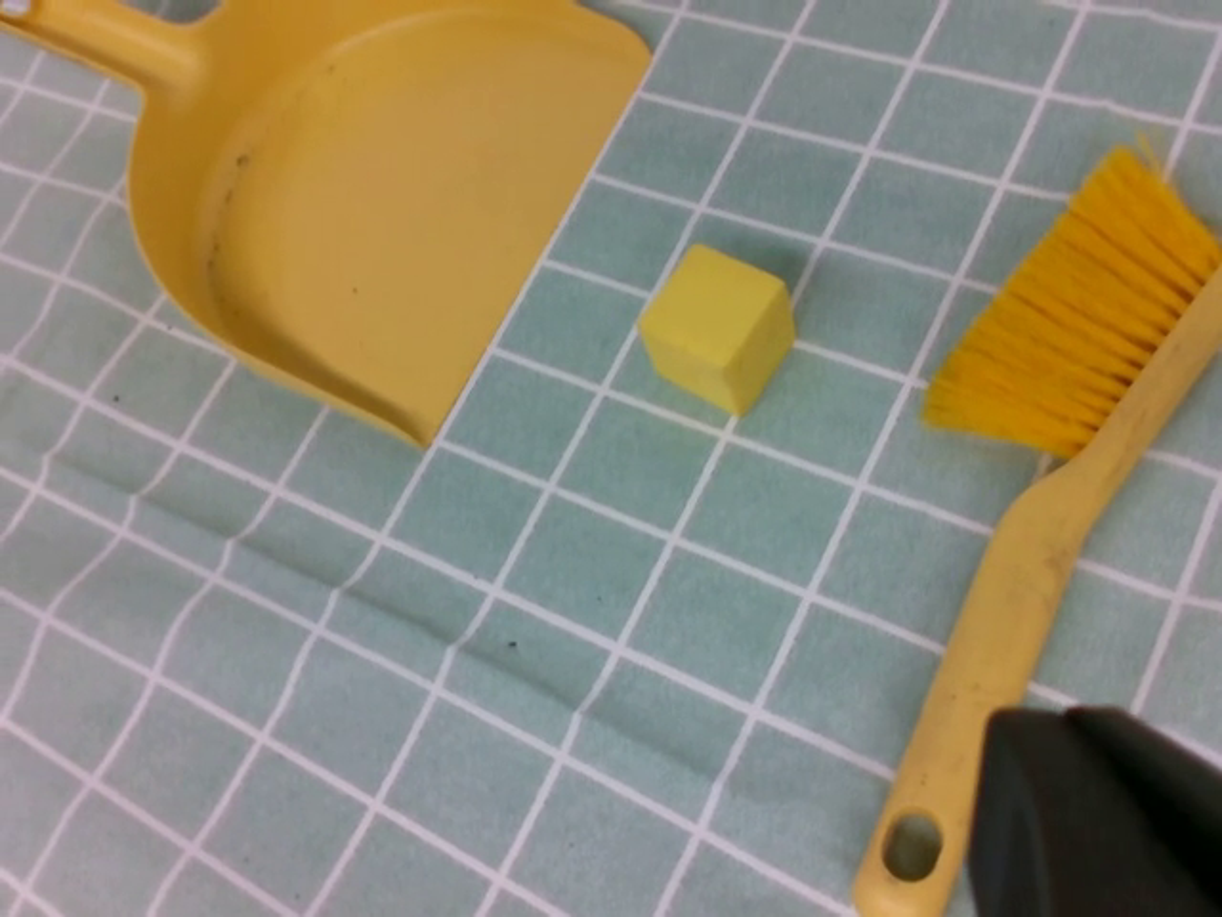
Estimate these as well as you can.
Could you tell me the width of the block? Answer in m.
0.047
How distant is the brush handle @ (993, 633) from the block @ (720, 325)? Answer in m.
0.119
If I'm looking through this camera, how far away is the block? Answer in m.
0.352
